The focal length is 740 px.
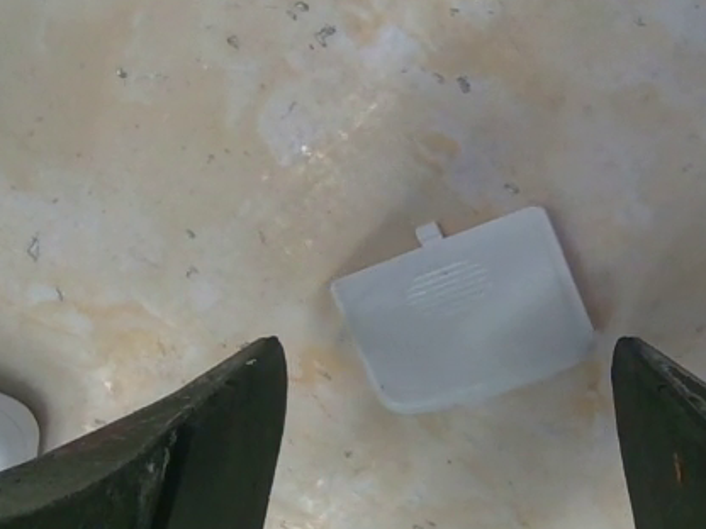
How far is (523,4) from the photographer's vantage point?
130mm

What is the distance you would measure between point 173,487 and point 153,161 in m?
0.088

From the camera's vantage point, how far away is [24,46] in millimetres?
164

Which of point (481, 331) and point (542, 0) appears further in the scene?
point (481, 331)

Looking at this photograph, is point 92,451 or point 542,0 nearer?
point 92,451

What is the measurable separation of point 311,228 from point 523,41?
0.192ft

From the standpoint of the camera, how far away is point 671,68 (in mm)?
126

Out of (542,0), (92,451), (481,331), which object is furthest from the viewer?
(481,331)

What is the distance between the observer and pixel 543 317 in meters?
0.151

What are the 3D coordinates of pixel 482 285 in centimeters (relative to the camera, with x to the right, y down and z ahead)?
(2.7, 0.4, 15.2)

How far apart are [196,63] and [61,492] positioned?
9.8 cm

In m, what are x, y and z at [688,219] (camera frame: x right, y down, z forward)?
(0.065, -0.009, 0.135)

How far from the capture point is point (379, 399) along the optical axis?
6.69 inches

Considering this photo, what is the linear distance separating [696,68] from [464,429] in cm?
9.2

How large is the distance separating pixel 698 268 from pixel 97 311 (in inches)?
5.35

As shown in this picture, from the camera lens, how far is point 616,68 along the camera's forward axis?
0.424 feet

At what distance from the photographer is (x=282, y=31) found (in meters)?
0.146

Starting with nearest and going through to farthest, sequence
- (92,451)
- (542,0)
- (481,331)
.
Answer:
(92,451), (542,0), (481,331)

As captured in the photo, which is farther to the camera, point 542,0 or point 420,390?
point 420,390

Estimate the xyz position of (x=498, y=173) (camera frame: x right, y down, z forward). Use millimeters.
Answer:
(29, -18, 143)

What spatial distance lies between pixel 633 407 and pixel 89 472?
0.290 feet

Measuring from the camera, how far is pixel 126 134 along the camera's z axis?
0.539 ft

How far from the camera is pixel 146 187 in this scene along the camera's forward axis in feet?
0.550
